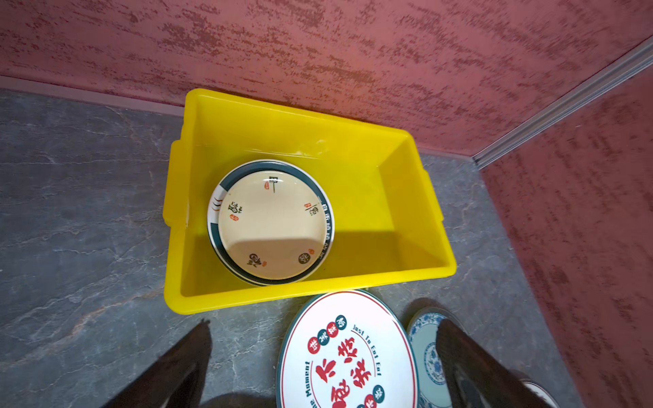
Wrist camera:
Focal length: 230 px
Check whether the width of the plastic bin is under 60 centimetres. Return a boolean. True
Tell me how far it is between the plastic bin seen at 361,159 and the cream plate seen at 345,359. 32.0 centimetres.
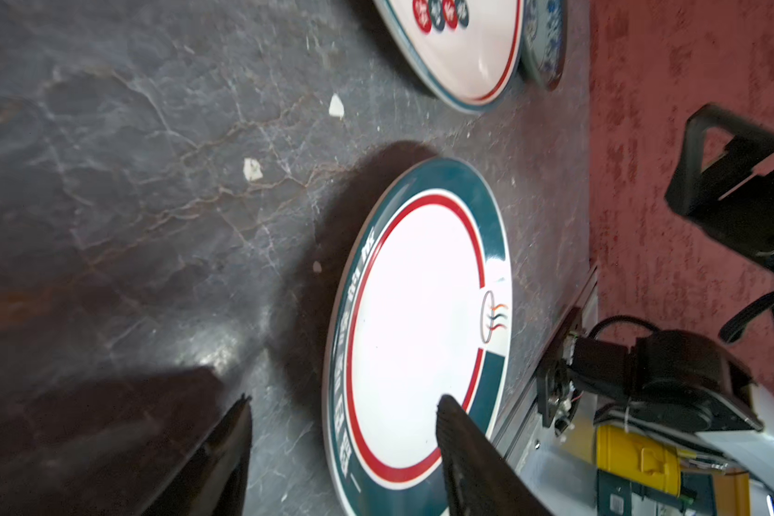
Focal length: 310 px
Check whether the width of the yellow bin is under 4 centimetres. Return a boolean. False
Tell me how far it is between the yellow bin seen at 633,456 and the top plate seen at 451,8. 82.7 centimetres.
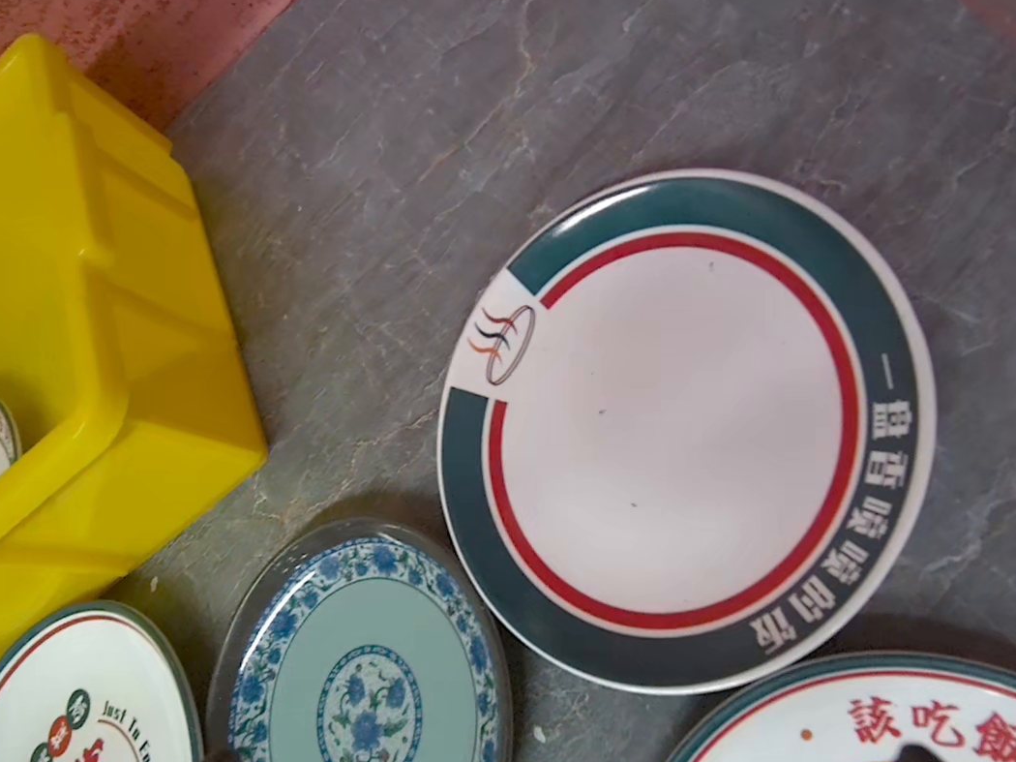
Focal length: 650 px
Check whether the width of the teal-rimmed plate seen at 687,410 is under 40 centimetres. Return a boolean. True
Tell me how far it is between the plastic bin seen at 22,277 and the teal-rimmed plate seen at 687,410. 44.6 centimetres.
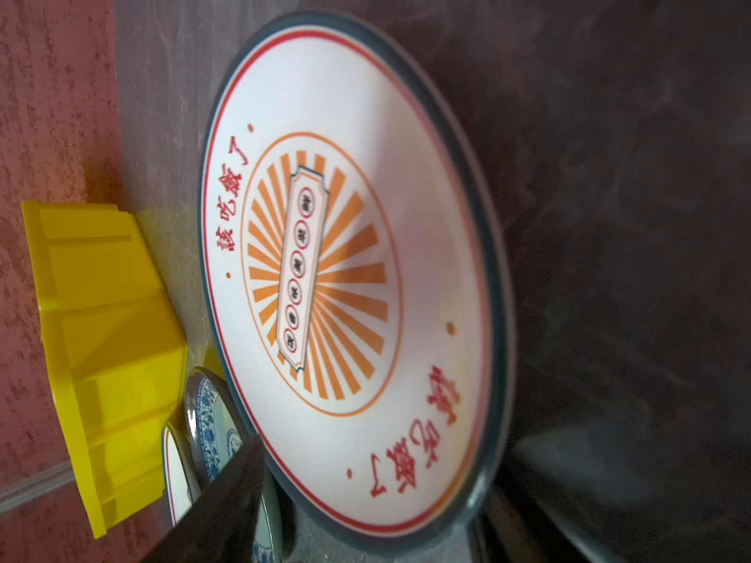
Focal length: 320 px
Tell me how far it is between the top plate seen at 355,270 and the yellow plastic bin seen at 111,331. 28.2 centimetres.
